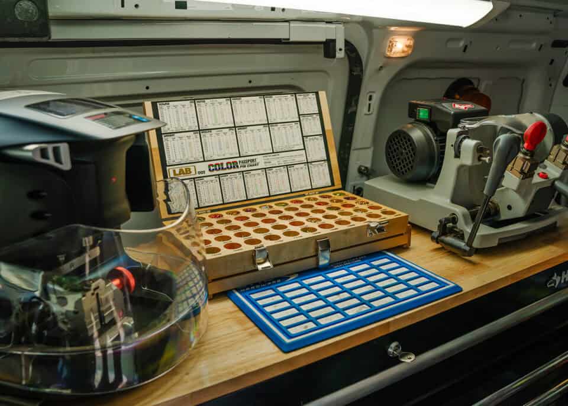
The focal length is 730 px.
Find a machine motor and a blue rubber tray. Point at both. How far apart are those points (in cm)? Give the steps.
Machine motor: at (426, 137), depth ≈ 129.0 cm
Blue rubber tray: at (338, 298), depth ≈ 104.2 cm
Difference in the image plane ≈ 30.7 cm
Depth difference = 129.0 - 104.2 = 24.8 cm
Straight-line distance = sqrt(difference in the image plane^2 + depth difference^2) = sqrt(30.7^2 + 24.8^2) = 39.5 cm
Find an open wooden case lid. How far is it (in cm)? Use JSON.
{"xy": [243, 148], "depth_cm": 122.4}
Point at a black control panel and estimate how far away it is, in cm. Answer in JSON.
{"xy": [444, 112], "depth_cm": 127.0}
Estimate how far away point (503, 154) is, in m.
1.088
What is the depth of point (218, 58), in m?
1.250
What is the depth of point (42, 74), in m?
1.107
